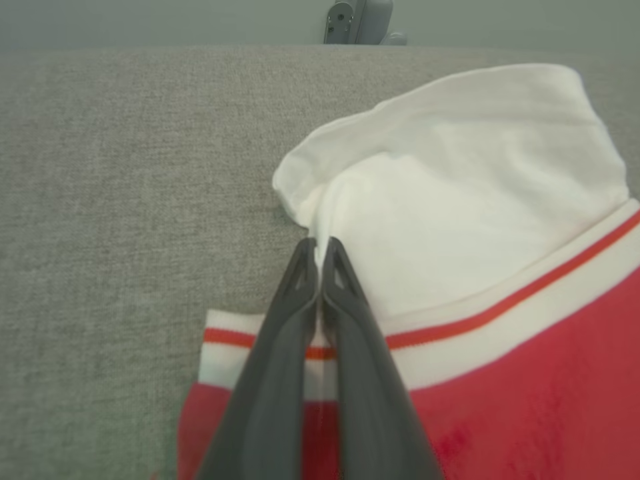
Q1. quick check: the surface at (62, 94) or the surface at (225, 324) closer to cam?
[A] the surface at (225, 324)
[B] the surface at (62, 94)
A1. [A] the surface at (225, 324)

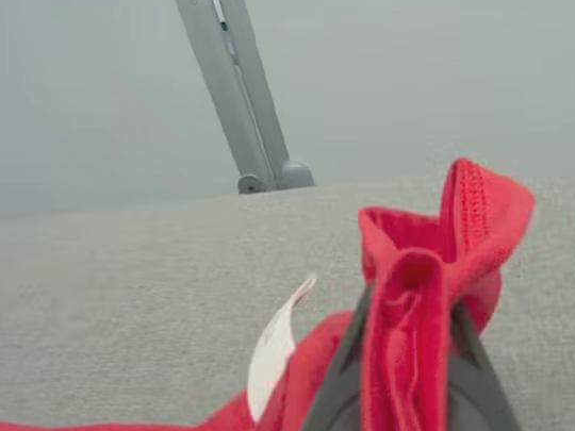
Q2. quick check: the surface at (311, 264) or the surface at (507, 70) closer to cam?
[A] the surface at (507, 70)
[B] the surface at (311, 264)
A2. [B] the surface at (311, 264)

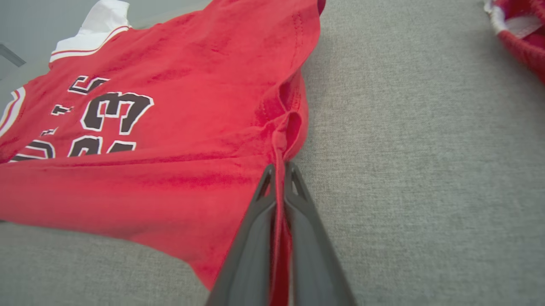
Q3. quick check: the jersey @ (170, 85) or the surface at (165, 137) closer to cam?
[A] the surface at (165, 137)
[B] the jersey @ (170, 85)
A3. [A] the surface at (165, 137)

